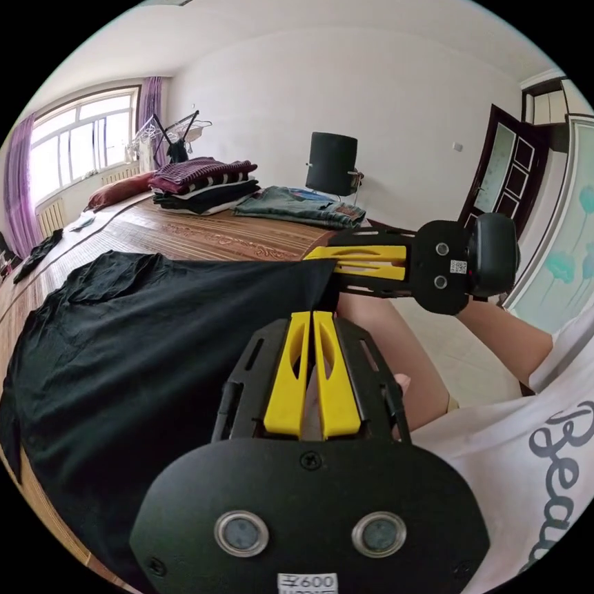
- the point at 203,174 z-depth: 0.747 m
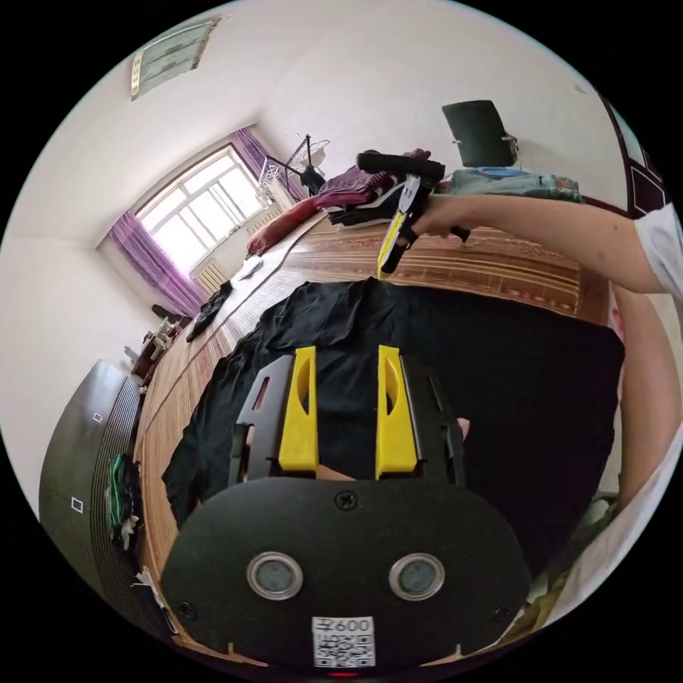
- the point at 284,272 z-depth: 0.987 m
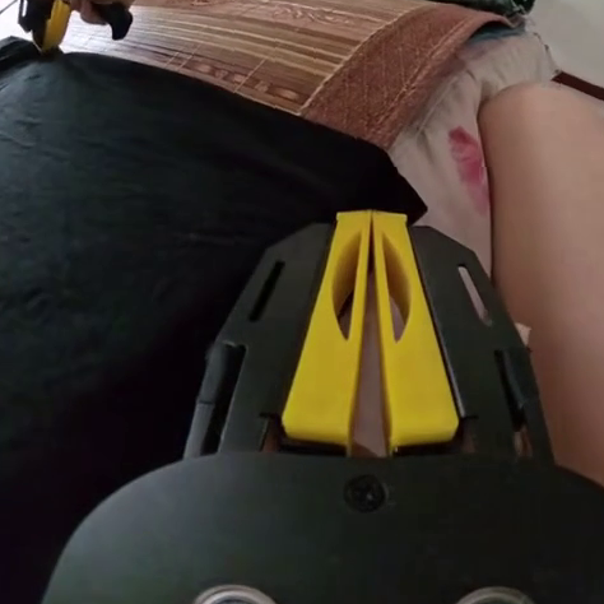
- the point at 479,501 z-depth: 0.050 m
